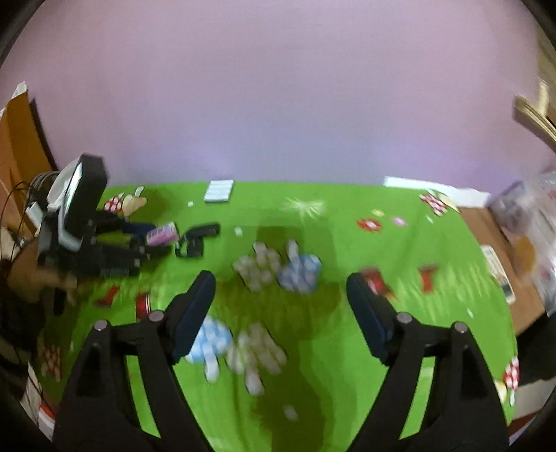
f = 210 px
### How far away from the viewer does point 341,285 sit? Use centimetres.
21.3

### Of the two, point 428,104 and point 366,372, which is closest to the camera?
point 366,372

### Given point 376,385 and point 123,265, return the one farther from the camera.
point 123,265

### Give me the range from the camera to point 230,43. Use centimetres.
20.7

### How far apart, point to point, are point 123,265 and point 312,379? Use centimetres.
22.0

### Compute the depth of point 312,379 in camera coordinates. Use centimetres.
14.4

### How far from point 428,104 is point 376,385? Use centimetres.
36.5

